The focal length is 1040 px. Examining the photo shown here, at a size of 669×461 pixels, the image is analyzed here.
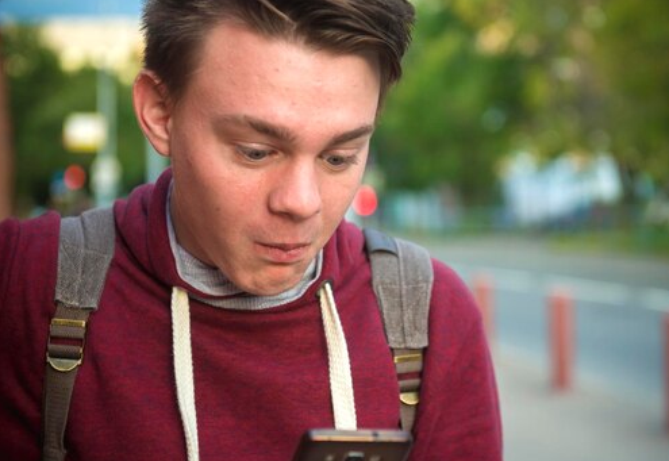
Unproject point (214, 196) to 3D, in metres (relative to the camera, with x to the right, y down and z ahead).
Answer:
(-0.19, -0.05, 1.68)

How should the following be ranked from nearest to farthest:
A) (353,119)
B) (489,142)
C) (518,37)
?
(353,119) → (518,37) → (489,142)

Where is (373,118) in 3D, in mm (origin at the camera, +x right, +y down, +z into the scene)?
(65, -185, 1725)

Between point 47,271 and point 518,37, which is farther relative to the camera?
point 518,37

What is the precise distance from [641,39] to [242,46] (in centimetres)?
2104

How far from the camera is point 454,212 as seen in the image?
5235cm

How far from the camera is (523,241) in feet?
143

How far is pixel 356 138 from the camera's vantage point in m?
1.69

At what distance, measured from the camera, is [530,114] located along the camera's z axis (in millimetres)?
43491

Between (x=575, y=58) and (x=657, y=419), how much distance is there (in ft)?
84.2

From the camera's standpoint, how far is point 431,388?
1.80 m

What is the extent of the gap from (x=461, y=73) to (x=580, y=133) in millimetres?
10658

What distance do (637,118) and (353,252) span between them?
25.5m

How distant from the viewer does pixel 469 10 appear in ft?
107

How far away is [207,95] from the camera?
1661 millimetres

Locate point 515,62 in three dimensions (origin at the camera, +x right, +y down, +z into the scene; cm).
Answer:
(709, -656, 4088)

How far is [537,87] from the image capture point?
33.2m

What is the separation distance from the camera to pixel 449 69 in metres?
42.5

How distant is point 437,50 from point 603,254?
564 inches

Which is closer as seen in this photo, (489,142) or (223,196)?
(223,196)

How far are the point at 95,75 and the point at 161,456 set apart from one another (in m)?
56.3

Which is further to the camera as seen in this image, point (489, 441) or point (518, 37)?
point (518, 37)

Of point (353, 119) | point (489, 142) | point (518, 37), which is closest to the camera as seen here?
point (353, 119)
